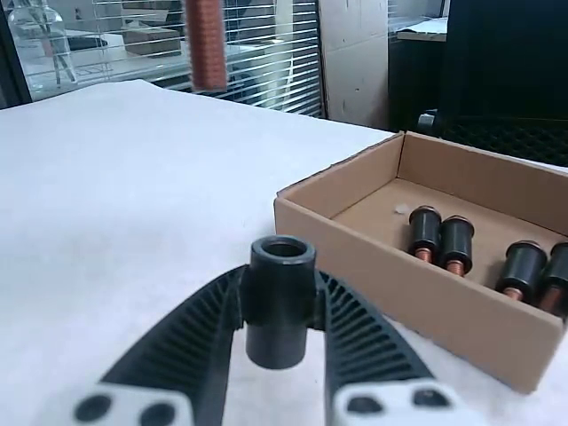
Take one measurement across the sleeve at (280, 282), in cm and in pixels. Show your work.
Real size ≈ 4.2 cm
Edge pixels: (278, 235), (286, 369)
Size in the image = √((286 − 278)² + (369 − 235)²) = 134 px
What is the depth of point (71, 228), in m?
0.319
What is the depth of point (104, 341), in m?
0.217
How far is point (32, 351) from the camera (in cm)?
21.4
